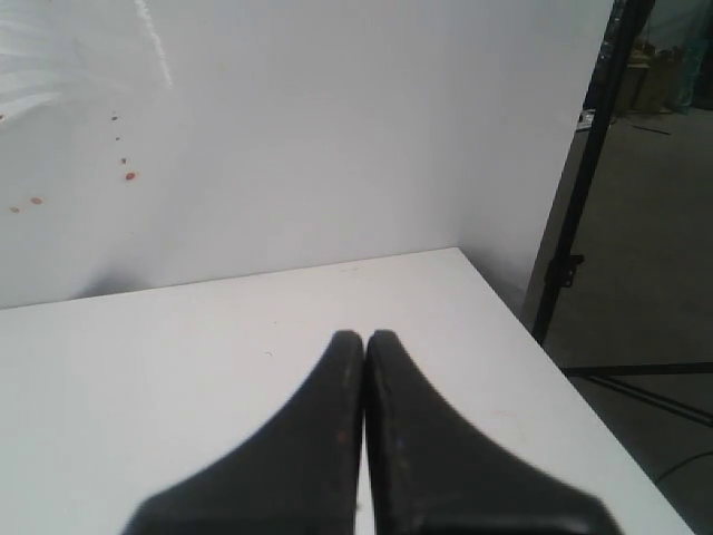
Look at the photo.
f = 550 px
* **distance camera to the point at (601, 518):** 0.05 m
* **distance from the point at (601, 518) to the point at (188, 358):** 0.51 m
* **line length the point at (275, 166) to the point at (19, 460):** 0.33 m
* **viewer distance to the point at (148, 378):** 0.50 m
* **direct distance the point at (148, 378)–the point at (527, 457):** 0.34 m
